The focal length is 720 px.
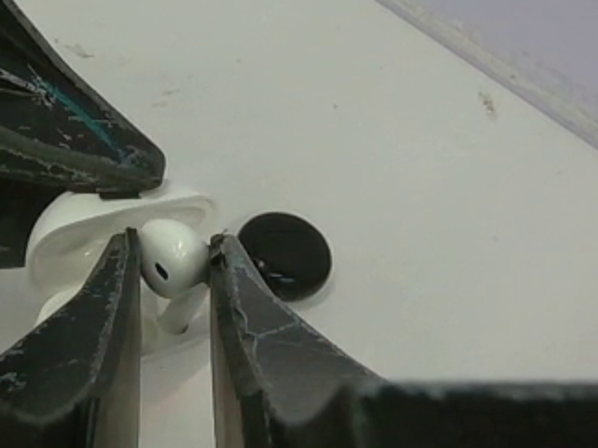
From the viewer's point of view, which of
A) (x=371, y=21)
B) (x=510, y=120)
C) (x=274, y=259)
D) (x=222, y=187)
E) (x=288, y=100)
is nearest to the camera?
(x=274, y=259)

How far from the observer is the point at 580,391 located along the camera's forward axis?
38 millimetres

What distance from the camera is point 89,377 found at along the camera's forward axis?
0.076m

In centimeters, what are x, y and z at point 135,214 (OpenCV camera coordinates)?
(-3.5, -0.2, 15.1)

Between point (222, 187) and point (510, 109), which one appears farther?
point (510, 109)

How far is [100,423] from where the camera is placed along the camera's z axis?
62mm

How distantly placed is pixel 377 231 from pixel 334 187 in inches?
1.45

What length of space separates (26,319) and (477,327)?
0.224m

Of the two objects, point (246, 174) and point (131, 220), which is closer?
point (131, 220)

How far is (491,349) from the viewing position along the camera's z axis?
382 mm

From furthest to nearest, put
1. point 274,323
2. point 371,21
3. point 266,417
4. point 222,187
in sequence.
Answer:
1. point 371,21
2. point 222,187
3. point 274,323
4. point 266,417

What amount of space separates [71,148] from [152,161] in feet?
0.058

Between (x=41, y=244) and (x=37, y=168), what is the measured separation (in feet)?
0.052

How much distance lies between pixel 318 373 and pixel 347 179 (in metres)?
0.358

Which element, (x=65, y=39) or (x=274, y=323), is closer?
(x=274, y=323)

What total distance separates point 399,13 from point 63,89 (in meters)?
0.472

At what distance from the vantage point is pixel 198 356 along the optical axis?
1.057 feet

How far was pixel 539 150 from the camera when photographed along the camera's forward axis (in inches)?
20.43

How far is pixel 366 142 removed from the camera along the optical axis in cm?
46.6

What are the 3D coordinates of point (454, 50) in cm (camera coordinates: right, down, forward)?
(11.9, -13.6, 57.5)

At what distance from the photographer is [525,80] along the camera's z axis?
0.555 metres

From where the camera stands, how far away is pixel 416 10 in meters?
0.584

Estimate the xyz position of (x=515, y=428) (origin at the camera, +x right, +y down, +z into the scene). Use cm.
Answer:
(1.0, 0.9, 3.6)
